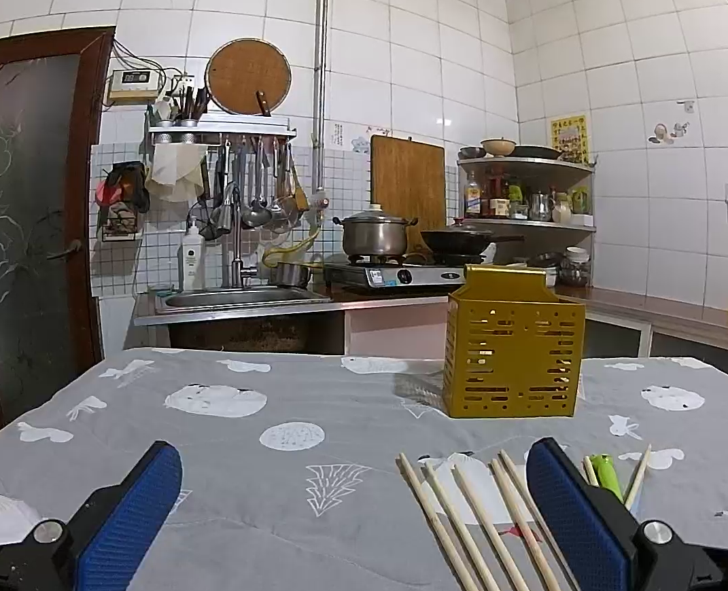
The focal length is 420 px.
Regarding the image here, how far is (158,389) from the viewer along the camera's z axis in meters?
0.462

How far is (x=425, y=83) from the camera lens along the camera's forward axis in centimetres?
199.8

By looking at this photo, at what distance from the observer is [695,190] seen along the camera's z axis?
1446 millimetres

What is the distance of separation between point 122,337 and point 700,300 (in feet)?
8.163

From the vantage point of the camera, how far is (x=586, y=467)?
12.03 inches

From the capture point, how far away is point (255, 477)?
30.0 cm

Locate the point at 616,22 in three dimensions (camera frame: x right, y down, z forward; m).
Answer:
(1.374, -1.514, 1.612)

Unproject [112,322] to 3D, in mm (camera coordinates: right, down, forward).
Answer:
(-971, 89, 1418)

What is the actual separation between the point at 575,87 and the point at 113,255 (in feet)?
8.008

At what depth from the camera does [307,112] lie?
5.619 feet

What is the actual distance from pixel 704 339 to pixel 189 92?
2025mm

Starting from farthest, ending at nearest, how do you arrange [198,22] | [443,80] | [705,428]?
[443,80] → [198,22] → [705,428]

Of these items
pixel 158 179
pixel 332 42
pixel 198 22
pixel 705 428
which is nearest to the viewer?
pixel 705 428

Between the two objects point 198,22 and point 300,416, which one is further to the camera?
point 198,22

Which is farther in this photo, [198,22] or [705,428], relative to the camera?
[198,22]

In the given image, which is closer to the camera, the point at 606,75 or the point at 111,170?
the point at 111,170

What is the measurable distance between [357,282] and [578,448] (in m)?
1.106

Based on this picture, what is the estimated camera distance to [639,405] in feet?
1.428

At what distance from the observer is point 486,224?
7.060 ft

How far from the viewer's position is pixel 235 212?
4.976 ft

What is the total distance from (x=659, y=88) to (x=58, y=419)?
7.961ft

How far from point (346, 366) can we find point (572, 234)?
6.283 feet

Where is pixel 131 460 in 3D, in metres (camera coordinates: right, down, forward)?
(-0.198, 0.137, 0.297)
